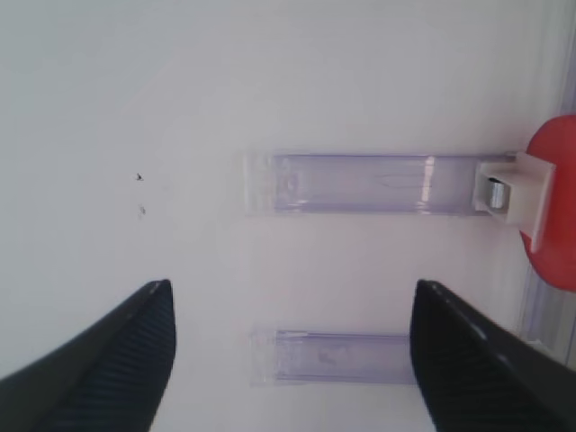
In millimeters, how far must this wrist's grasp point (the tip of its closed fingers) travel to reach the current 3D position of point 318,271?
146

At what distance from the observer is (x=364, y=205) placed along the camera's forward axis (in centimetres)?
25.2

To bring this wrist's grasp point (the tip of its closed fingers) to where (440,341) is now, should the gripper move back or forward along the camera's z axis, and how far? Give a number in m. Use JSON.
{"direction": "back", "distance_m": 0.023}

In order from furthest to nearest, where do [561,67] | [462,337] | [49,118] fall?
[49,118] → [561,67] → [462,337]

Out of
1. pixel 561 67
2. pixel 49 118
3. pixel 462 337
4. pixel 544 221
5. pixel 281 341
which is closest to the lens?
pixel 462 337

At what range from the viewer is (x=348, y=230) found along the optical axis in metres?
0.257

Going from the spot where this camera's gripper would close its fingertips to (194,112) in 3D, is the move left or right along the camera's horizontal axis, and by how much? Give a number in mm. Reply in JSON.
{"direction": "left", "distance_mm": 53}

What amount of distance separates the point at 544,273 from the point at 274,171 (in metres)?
0.144

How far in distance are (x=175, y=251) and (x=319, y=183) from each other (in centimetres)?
9.6

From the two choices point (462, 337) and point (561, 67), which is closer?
point (462, 337)

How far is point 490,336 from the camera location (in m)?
0.087

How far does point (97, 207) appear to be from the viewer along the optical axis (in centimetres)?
26.1

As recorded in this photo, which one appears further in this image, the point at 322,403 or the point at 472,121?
the point at 322,403

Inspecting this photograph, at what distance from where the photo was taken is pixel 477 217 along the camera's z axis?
0.251 meters

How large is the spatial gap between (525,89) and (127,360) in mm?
226

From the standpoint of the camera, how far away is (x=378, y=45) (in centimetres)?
22.7

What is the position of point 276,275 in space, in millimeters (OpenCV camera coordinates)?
(-7, 49, 268)

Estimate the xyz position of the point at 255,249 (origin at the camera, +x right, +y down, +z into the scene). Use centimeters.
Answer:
(-2.0, 3.2, 26.3)

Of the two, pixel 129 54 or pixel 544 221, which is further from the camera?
pixel 129 54

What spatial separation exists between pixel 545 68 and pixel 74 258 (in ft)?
0.936

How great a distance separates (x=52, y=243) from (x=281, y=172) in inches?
5.78

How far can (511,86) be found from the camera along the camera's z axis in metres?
0.229

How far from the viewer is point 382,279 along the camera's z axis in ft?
0.867

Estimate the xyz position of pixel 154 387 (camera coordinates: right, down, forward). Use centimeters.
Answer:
(-3.2, 4.5, 10.6)

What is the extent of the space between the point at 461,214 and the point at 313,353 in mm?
125

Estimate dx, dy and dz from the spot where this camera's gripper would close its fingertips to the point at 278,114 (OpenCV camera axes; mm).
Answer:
(-7, -72, 119)

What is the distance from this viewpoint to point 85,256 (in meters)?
0.271
